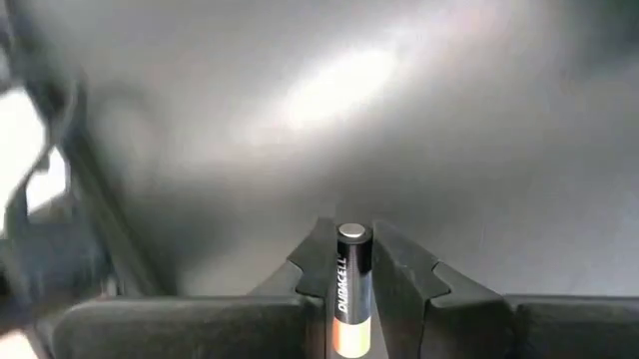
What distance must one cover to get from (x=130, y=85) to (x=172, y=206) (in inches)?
3.13

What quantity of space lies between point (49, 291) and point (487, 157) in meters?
0.23

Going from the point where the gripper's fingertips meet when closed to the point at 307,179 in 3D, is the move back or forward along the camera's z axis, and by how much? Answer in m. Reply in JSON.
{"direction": "forward", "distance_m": 0.082}

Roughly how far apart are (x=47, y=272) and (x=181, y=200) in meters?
0.07

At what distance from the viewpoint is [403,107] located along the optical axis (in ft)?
0.59

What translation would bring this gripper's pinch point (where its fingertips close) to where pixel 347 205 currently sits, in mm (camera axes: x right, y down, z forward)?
(5, -6, 81)

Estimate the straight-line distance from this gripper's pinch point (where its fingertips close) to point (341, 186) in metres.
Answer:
0.08

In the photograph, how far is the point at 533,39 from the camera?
169mm

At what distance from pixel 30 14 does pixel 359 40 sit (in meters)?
0.21

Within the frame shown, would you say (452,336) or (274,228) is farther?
(274,228)

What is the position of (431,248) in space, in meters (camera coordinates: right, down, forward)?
(0.063, 0.038, 0.187)

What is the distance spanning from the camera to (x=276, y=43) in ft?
0.61

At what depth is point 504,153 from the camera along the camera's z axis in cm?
17.7

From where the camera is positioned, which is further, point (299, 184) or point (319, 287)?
point (299, 184)

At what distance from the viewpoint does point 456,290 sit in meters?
0.06

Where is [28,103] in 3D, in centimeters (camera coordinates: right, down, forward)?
(-17.8, -4.9, 19.4)

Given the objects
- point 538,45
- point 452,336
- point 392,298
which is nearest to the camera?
point 452,336

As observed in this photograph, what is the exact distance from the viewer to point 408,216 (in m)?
0.19

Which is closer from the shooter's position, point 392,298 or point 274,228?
point 392,298

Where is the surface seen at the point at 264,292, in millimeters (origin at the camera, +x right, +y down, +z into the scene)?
(-11, 20, 61)

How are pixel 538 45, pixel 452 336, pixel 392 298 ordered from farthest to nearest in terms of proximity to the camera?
pixel 538 45, pixel 392 298, pixel 452 336

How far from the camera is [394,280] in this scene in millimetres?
75

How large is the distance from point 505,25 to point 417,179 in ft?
0.31

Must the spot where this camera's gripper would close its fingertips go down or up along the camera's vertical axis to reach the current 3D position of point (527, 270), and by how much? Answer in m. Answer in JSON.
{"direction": "down", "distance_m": 0.030}

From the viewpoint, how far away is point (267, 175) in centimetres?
19.4

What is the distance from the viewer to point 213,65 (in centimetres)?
19.3

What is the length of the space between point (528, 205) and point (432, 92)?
0.270 feet
